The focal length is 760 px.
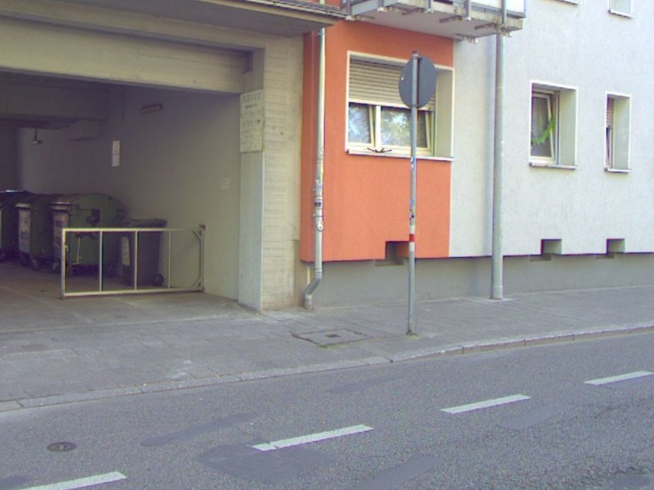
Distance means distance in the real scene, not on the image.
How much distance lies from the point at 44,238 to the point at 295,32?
6669 millimetres

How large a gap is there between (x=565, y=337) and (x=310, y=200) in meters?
3.41

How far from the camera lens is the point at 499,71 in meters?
12.9

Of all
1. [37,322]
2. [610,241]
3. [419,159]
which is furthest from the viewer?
[610,241]

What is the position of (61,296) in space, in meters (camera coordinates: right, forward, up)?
(-3.51, 9.74, -0.68)

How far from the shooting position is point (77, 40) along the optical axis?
879 centimetres

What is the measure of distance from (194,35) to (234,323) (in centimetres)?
354

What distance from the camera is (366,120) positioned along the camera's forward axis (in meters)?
11.6

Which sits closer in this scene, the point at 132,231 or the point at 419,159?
the point at 132,231

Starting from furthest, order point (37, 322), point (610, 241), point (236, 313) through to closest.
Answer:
point (610, 241)
point (236, 313)
point (37, 322)

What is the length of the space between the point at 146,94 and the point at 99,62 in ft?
12.1

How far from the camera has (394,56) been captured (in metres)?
11.3

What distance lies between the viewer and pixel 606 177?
1501 cm

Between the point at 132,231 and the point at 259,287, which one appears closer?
the point at 259,287

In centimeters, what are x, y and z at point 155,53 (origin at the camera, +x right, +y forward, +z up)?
(-219, 949, 237)

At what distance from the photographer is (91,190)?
41.6 feet

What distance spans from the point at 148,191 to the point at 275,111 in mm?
3495

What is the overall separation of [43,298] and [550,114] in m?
9.49

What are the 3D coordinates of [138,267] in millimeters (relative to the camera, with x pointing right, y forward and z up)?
(-3028, 11981, -360)

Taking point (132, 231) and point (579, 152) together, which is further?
point (579, 152)

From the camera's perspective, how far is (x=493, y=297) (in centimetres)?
1219

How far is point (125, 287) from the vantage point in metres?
10.9

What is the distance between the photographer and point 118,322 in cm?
841
